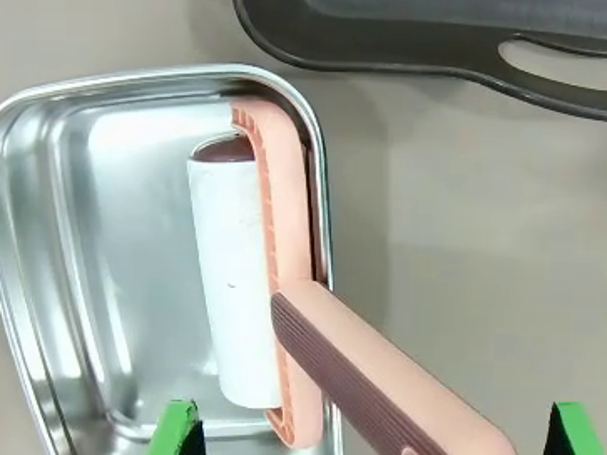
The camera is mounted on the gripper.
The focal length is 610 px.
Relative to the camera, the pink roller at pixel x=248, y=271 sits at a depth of 21.5 cm.
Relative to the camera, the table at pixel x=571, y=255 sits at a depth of 26.1 cm.
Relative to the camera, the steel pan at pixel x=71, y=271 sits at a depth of 26.0 cm.
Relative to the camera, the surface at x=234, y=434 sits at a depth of 28.3 cm.
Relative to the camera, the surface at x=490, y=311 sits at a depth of 27.0 cm.
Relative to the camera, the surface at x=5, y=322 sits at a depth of 21.2 cm.
